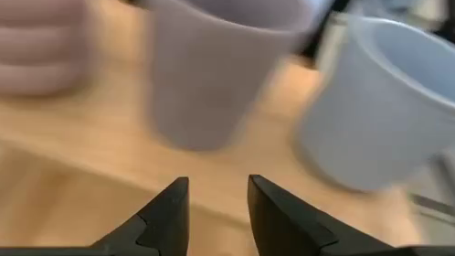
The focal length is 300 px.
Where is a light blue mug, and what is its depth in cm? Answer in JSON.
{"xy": [393, 111], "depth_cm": 15.0}
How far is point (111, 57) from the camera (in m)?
0.24
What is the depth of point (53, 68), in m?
0.19
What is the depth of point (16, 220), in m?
0.28
